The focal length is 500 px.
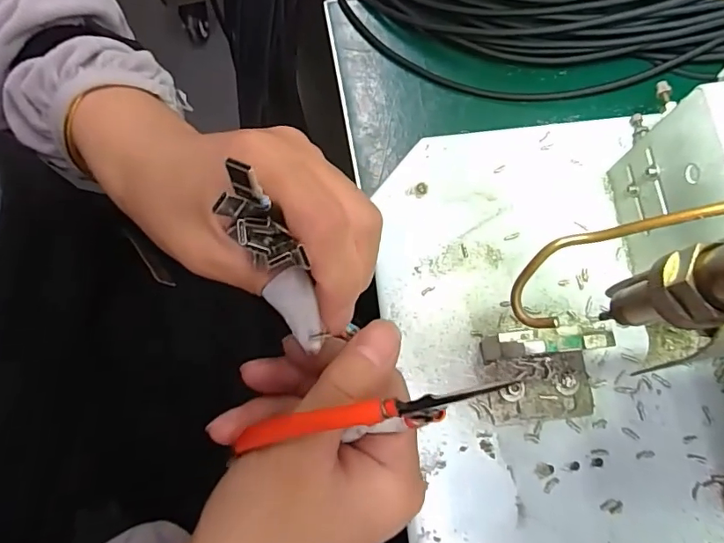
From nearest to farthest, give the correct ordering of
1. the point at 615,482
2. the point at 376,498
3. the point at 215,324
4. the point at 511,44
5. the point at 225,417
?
the point at 376,498
the point at 225,417
the point at 615,482
the point at 511,44
the point at 215,324

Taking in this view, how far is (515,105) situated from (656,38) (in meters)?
0.083

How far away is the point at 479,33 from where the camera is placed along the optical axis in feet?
0.940

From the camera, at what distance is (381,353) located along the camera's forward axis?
0.570ft

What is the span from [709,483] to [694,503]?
12 mm

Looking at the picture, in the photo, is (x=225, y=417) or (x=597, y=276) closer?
(x=225, y=417)

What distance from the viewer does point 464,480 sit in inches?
9.21

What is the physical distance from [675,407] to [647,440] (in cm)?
2.2

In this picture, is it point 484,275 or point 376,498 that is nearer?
point 376,498

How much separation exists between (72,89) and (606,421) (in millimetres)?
294

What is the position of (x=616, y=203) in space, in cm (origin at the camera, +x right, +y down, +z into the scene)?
(13.8, -3.7, 26.0)

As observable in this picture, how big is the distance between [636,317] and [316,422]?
0.102 metres

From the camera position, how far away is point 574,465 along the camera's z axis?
0.770 ft

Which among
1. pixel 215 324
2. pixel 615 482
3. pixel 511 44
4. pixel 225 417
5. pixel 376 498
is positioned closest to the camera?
pixel 376 498

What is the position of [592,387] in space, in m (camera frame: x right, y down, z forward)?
(0.114, 0.057, 0.242)

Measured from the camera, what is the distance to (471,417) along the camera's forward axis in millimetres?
240

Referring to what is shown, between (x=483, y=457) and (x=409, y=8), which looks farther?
(x=409, y=8)

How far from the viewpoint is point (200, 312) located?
366 mm

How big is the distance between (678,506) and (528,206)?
16.0cm

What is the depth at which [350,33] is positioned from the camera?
304 mm

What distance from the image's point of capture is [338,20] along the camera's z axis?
30.6 centimetres

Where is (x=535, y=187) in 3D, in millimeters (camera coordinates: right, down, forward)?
(95, -46, 265)

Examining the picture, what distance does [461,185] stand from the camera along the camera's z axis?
265 mm
